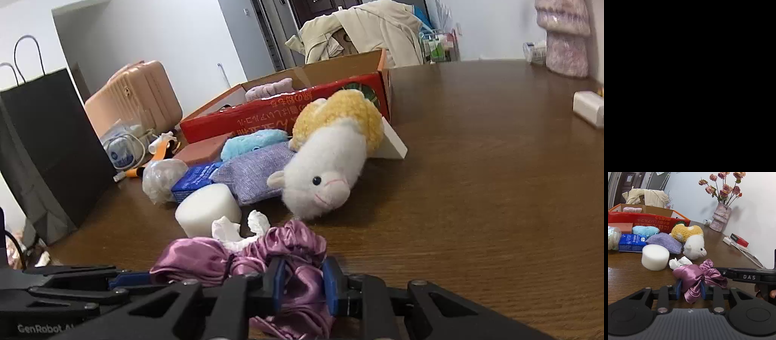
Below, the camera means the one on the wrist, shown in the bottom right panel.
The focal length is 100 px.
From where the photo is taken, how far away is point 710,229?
2.470 ft

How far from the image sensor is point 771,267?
1.588ft

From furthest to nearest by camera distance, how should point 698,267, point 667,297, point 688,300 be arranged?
1. point 698,267
2. point 688,300
3. point 667,297

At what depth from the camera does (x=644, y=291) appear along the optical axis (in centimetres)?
8.5

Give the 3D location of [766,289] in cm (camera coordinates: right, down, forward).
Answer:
(13.4, 5.9, 12.5)

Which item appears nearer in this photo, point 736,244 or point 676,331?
point 676,331

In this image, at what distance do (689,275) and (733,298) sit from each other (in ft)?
0.257

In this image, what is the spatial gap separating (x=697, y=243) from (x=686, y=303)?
0.159 m

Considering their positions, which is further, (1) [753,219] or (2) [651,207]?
(1) [753,219]

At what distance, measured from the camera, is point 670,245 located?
23.2 cm

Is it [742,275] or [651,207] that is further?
[651,207]

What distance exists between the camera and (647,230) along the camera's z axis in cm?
25.1

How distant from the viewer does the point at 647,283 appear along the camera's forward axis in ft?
0.512

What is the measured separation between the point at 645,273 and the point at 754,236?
71.2 centimetres

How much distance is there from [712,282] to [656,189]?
3.150m

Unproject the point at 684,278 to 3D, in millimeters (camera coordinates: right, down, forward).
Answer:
(-12, 35, 142)

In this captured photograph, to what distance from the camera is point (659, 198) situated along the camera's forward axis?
37.51 inches

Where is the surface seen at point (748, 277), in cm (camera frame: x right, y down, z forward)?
(9.3, 3.4, 13.7)

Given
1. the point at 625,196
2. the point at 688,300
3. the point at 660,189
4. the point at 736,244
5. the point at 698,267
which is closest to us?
the point at 688,300

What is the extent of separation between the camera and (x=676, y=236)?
29.0 centimetres

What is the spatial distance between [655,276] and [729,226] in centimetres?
77.7

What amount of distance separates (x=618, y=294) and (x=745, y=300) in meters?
0.170

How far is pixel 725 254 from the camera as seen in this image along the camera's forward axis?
1.358 ft
